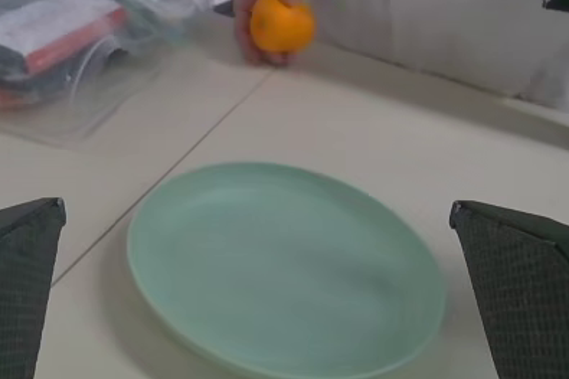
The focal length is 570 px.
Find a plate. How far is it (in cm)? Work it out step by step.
Position in the image: (280, 270)
Opposite edges: (131, 224), (439, 326)
Apparent size = √((439 − 131)² + (326 − 224)²) = 324 px
True size ≈ 19.1 cm
Depth = focal length × true size ÷ apparent size = 570 × 19.1 ÷ 324 = 33.6 cm
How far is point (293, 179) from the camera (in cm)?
44.3
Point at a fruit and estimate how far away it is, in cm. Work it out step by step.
Position in the image: (280, 28)
Opposite edges: (251, 20), (312, 31)
Apparent size = √((312 − 251)² + (31 − 20)²) = 62 px
True size ≈ 7.2 cm
Depth = focal length × true size ÷ apparent size = 570 × 7.2 ÷ 62 = 66.2 cm
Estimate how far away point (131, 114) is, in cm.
52.2
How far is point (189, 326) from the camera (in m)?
0.31
